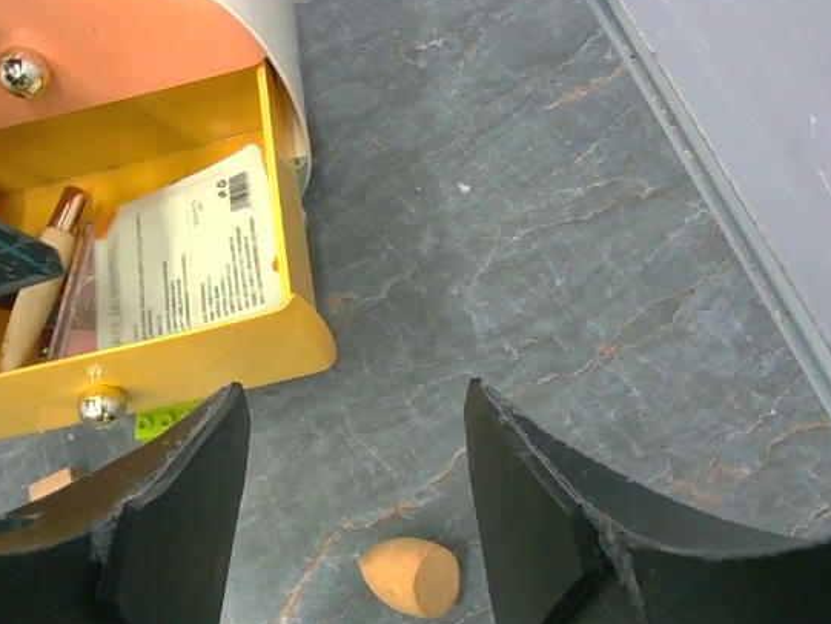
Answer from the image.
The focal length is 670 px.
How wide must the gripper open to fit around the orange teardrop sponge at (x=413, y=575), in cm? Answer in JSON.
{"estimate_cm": 3.9}
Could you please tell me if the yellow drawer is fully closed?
No, the yellow drawer is open.
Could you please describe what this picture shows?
A dark two-fingered gripper is held above a grey marble-patterned surface, with an orange teardrop-shaped object near its fingers and an open yellow drawer holding several items to the left.
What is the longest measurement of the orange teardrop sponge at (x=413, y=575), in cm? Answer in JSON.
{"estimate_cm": 5.7}
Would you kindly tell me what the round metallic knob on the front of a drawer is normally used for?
It is normally used as a handle for pulling the drawer open and pushing it closed.
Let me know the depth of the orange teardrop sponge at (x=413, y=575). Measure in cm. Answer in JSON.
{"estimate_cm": 34.7}
